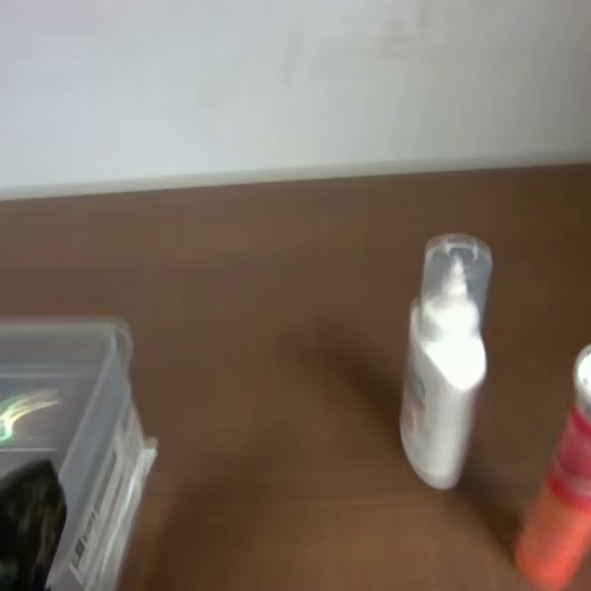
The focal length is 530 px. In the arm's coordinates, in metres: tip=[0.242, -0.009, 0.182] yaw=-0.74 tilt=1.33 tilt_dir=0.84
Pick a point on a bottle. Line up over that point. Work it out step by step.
Bottle: at (445, 347)
Spot straight below the gripper: below the picture
Gap right in the picture ≈ 0.058 m
Gap up in the picture ≈ 0.128 m
Picture right, in the arm's axes = (cos(yaw), sin(yaw)) = (cos(-0.74), sin(-0.74)) = (0.738, -0.674)
Picture up, in the arm's axes = (-sin(yaw), cos(yaw)) = (0.674, 0.738)
Move = gap right × picture right + gap up × picture up = 0.058 × (0.738, -0.674) + 0.128 × (0.674, 0.738) = (0.129, 0.055) m
Goal = tip + move = (0.242, -0.009) + (0.129, 0.055) = (0.371, 0.046) m
Length of the move = √(0.129² + 0.055²) = 0.140 m
Lined up before the move (within 0.02 m)? 0.140 ≥ 0.02, so no
